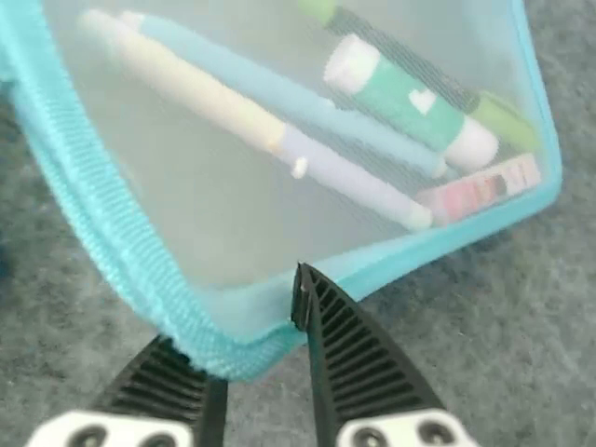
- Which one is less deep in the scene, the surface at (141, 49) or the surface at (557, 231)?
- the surface at (141, 49)
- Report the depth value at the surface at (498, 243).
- 20.8 cm
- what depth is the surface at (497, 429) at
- 19.2 cm
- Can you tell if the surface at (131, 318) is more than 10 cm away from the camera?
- yes
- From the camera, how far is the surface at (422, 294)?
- 19.6 cm
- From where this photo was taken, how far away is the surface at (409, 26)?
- 19.6 cm
